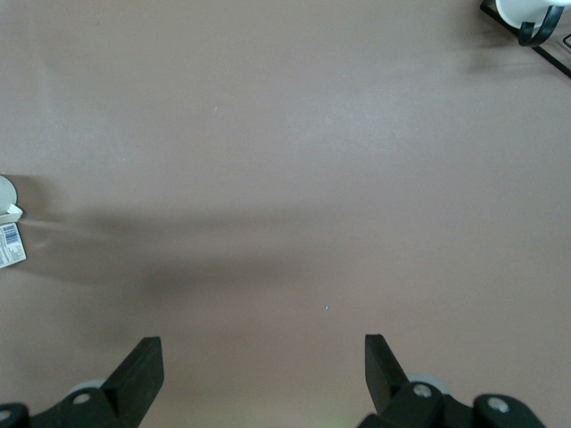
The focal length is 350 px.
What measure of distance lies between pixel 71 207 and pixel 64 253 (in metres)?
0.090

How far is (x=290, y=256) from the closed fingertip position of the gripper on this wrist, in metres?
0.447

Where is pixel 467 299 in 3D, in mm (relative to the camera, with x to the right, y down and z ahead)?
(317, 147, 603)

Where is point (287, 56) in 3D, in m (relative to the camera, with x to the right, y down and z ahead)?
(0.000, -0.258, 0.558)

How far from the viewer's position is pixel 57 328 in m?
0.660

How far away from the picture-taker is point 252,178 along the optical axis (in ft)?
1.947

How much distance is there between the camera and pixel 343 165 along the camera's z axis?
0.580m

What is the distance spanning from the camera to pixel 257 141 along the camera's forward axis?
0.583 m

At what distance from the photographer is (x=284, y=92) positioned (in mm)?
567

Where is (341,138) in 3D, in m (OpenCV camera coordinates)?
(0.089, -0.128, 0.574)

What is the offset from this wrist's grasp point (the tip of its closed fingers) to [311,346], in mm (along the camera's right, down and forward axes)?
(55, 182, 471)

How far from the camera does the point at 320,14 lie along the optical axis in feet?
1.787

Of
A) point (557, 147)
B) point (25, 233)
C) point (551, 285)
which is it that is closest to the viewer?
point (557, 147)

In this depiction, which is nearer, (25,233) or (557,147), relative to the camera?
(557,147)

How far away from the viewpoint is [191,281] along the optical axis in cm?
63.0

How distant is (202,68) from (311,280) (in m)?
0.407

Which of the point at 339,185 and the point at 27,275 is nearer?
the point at 339,185

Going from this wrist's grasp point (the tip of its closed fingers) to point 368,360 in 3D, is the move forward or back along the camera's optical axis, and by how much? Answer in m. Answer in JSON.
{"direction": "back", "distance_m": 0.021}

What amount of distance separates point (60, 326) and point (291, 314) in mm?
448

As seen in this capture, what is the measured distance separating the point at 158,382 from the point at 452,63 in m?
0.596

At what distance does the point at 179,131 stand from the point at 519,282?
0.641m

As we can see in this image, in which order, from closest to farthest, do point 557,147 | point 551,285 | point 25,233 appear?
1. point 557,147
2. point 551,285
3. point 25,233

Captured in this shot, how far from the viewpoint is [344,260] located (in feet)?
1.988

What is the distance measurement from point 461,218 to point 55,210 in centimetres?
71.9

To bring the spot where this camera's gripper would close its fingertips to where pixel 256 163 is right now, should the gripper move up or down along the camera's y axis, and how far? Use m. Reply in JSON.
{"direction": "up", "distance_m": 0.148}

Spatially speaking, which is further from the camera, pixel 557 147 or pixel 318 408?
pixel 318 408

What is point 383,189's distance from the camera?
0.582 m
